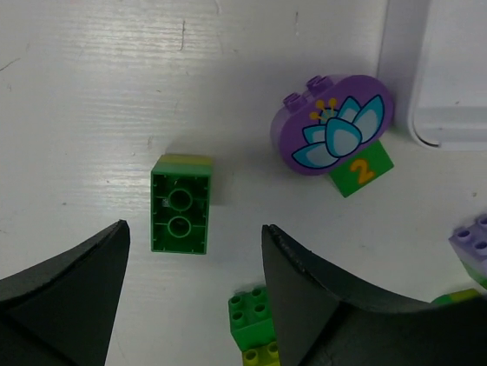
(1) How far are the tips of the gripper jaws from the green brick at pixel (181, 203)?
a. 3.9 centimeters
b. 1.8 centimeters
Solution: a. 3.9 centimeters
